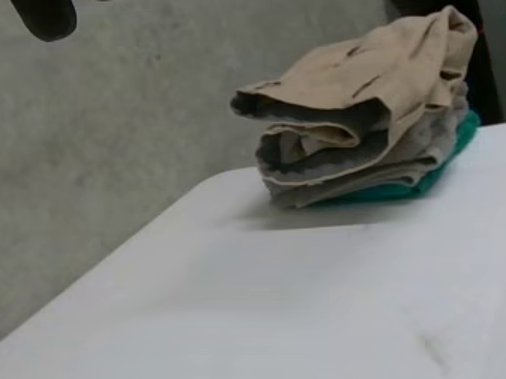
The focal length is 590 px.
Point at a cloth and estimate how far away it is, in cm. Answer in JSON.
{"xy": [343, 107], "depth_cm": 55.0}
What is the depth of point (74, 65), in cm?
79.7
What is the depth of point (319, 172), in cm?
60.7
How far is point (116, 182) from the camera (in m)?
0.835
